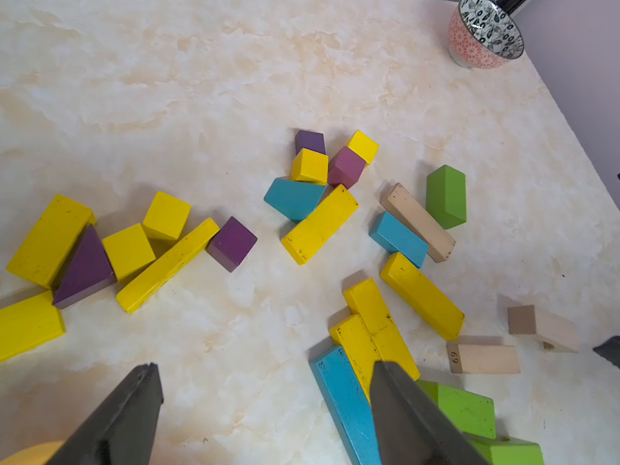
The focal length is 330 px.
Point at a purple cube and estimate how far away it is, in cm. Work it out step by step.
Location: (231, 243)
Opposite edges: (217, 232), (245, 256)
Size in pixels = √((245 − 217)² + (256 − 232)²) = 37 px
Actual size ≈ 3.0 cm
Depth = focal length × actual size ÷ size in pixels = 330 × 3.0 ÷ 37 = 26.8 cm
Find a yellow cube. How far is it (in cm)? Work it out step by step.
Location: (166, 217)
Opposite edges: (147, 211), (184, 227)
Size in pixels = √((184 − 147)² + (227 − 211)²) = 40 px
Actual size ≈ 3.1 cm
Depth = focal length × actual size ÷ size in pixels = 330 × 3.1 ÷ 40 = 25.6 cm
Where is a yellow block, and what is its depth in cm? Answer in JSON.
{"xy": [16, 329], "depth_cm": 21.9}
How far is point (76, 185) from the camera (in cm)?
27.8
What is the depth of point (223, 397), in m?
0.256
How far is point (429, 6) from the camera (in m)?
0.566
